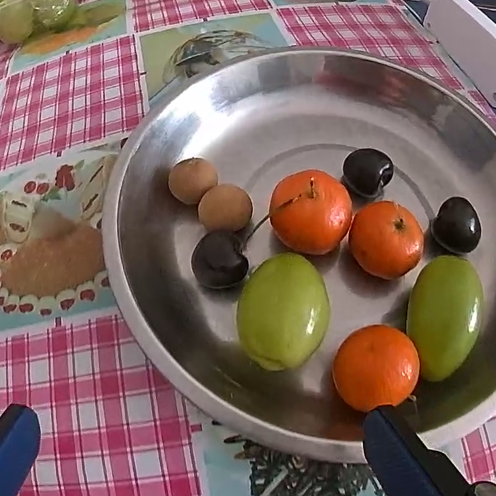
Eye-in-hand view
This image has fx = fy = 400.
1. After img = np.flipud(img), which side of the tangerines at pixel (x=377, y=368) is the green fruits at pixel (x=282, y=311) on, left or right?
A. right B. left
B
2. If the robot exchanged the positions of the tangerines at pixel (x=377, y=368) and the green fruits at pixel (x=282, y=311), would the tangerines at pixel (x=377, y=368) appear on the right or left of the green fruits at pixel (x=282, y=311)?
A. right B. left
B
